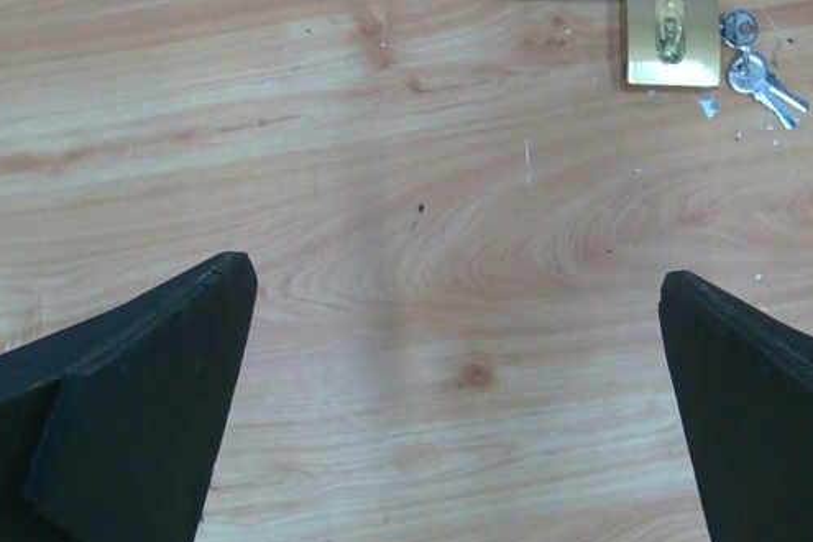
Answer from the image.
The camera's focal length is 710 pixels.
Prompt: Identify the direction, left or right, in which the key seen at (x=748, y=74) must move to be horizontally centred in the picture.
A: right
B: left
Response: B

Prompt: Would the brass padlock need to be nudged right or left to be horizontally centred in the image?
A: right
B: left
Response: B

Prompt: Would the gripper's fingertips pass the key on a forward move of 100 millimeters?
A: Yes
B: No
Response: B

